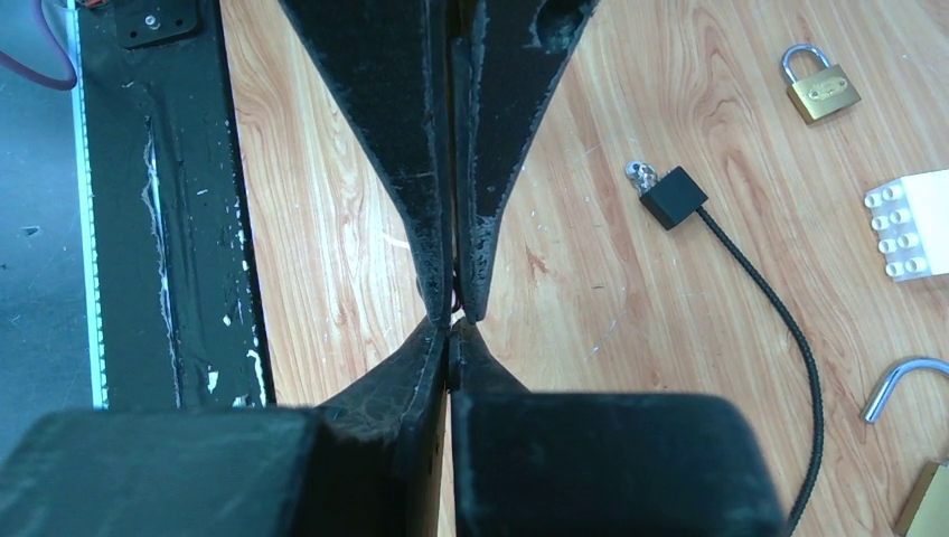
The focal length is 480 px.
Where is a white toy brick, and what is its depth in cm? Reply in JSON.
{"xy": [912, 223], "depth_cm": 29.7}
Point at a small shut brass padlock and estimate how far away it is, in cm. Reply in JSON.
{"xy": [823, 90], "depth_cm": 33.6}
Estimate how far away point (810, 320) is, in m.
0.32
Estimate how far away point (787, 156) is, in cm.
34.1
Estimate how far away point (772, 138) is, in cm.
34.4
